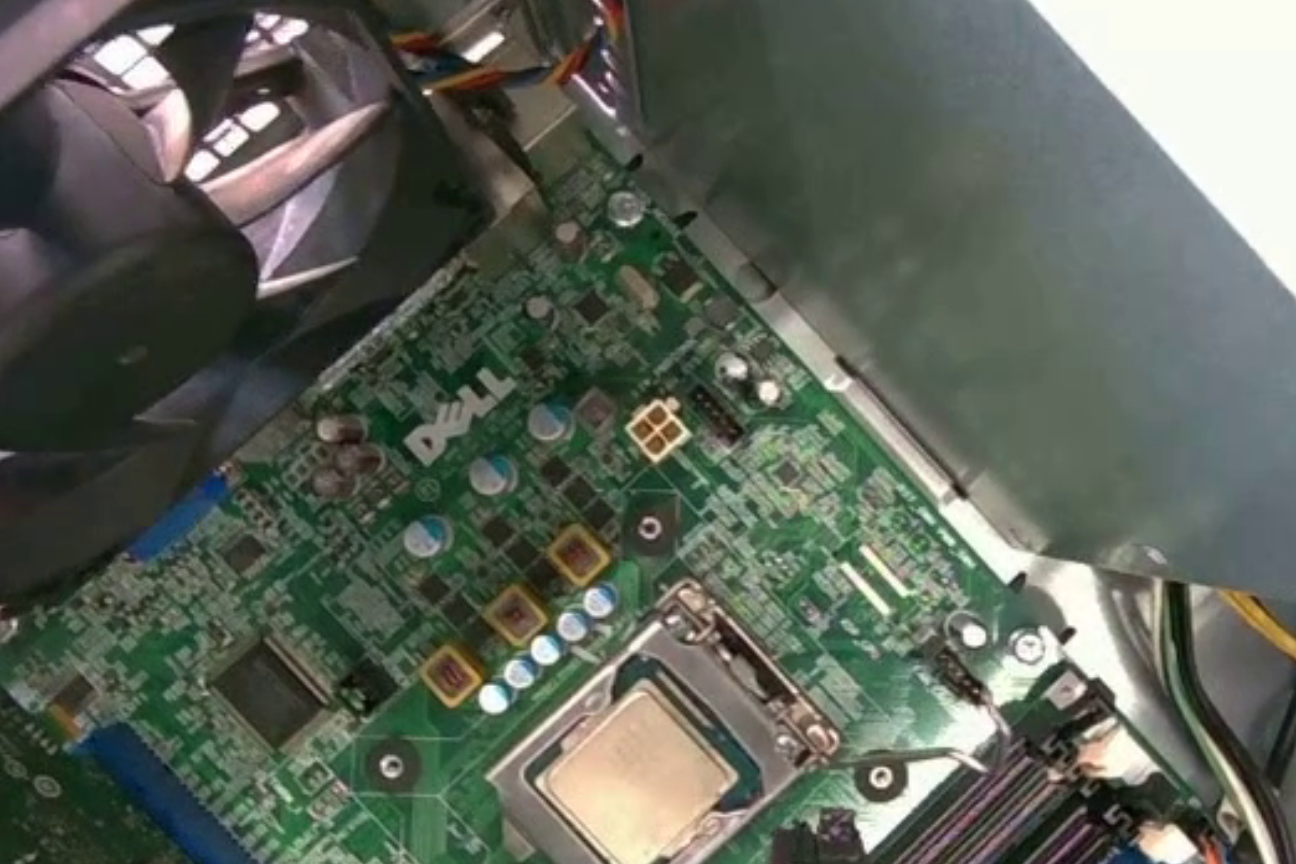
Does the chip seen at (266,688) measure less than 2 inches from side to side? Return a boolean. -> True
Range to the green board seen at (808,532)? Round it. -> 9 inches
